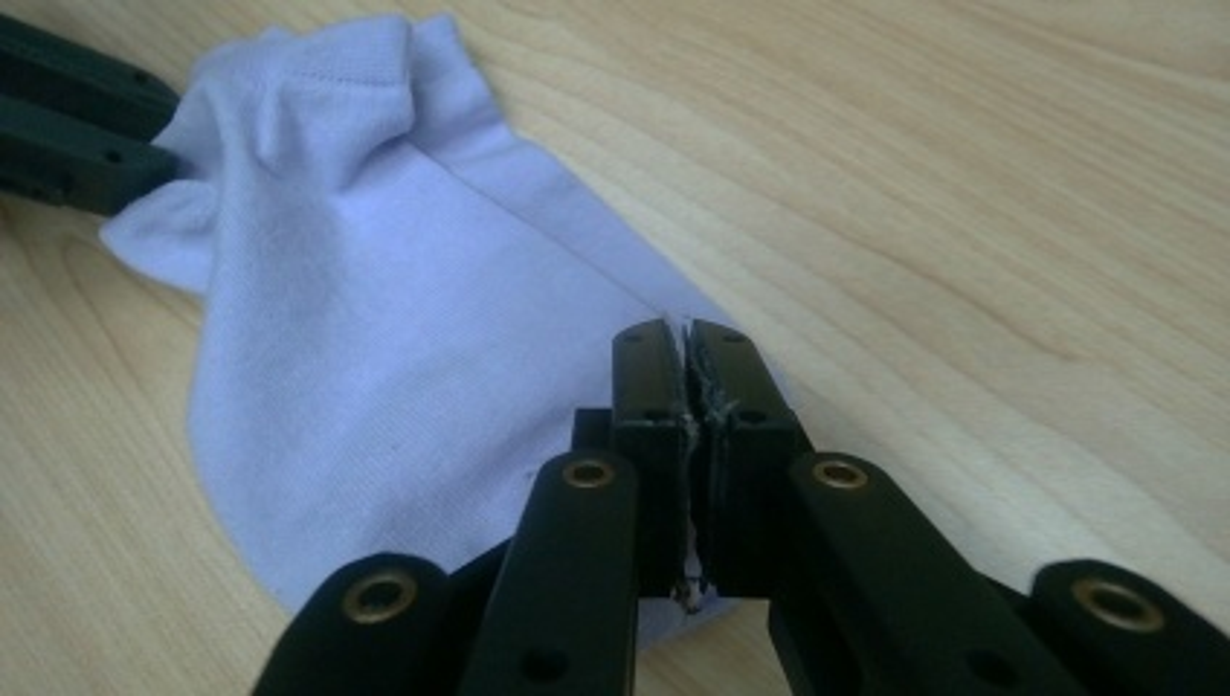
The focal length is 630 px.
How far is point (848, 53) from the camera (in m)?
0.164
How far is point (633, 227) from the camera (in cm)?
15.0
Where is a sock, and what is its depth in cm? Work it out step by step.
Position in the image: (413, 268)
Edges: (193, 447), (520, 143)
Apparent size = sqrt((520 - 193)^2 + (447 - 143)^2) = 446 px
Physical size ≈ 9.8 cm
Distance from the camera = focal length * physical size / apparent size = 630 * 9.8 / 446 = 13.8 cm
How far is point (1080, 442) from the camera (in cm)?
12.7
